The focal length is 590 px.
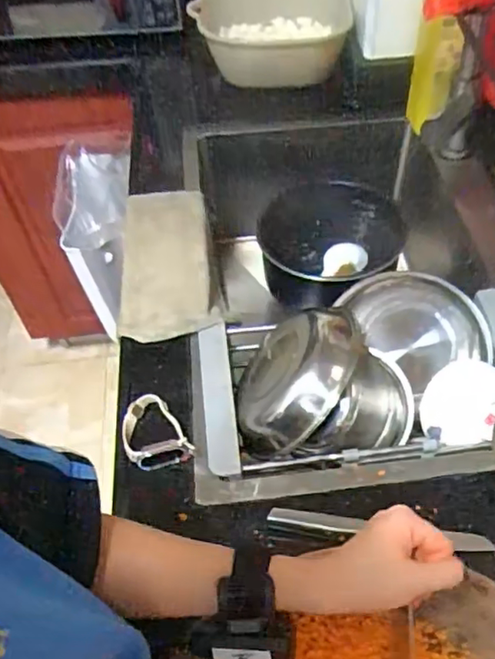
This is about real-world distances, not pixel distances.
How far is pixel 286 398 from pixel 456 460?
0.184m

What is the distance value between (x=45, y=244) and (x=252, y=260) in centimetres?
61.1

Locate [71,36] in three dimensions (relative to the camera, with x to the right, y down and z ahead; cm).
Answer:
(-31.7, -52.5, 123.6)

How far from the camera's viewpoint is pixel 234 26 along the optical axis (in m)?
1.149

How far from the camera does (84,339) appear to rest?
1702 millimetres

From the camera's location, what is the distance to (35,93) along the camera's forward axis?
1.245 metres

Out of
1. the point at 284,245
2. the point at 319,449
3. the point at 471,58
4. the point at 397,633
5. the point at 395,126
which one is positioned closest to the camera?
the point at 397,633

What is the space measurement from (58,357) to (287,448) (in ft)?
4.178

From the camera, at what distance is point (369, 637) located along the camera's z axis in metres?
0.408

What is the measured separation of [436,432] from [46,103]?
99.4 centimetres

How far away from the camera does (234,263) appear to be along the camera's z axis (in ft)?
3.644

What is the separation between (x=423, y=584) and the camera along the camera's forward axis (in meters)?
0.346

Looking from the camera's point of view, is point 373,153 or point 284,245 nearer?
point 373,153

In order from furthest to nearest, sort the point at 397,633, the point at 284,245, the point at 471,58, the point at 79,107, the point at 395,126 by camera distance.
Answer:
the point at 79,107
the point at 284,245
the point at 395,126
the point at 471,58
the point at 397,633

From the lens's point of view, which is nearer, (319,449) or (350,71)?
(319,449)

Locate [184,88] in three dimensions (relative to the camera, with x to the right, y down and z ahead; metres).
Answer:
(-0.111, -0.443, 1.237)

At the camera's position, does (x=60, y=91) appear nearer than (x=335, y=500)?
No

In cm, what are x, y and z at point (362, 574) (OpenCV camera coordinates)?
(7.4, 15.8, 35.2)

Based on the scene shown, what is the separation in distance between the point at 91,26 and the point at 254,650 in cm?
118.0

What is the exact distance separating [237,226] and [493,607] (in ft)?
2.703

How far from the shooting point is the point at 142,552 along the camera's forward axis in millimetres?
361

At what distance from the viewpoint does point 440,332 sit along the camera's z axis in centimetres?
62.2

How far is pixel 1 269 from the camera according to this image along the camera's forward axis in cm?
158.5
